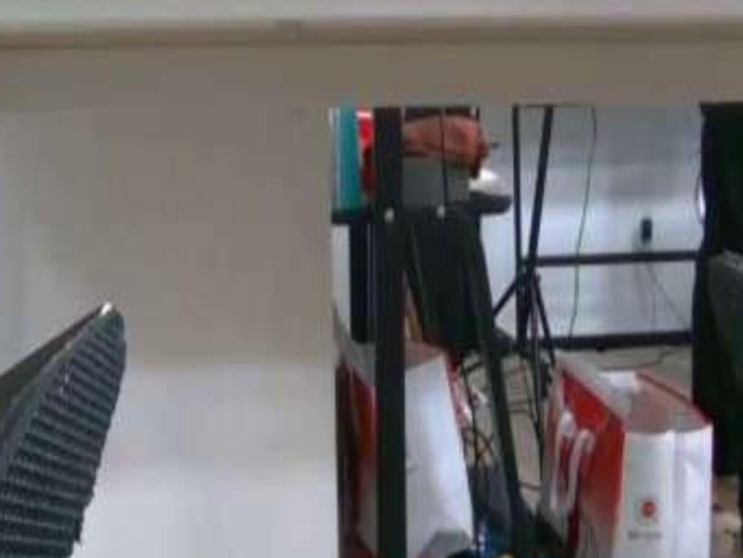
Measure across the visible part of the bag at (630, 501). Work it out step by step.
True span ≈ 30.1 cm
Opposite edges: (541, 498), (710, 505)
Apparent span = sqrt((710 - 541)^2 + (505 - 498)^2) = 169 px
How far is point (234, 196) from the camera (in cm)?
82.9
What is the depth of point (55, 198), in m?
0.810
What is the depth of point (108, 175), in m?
0.813
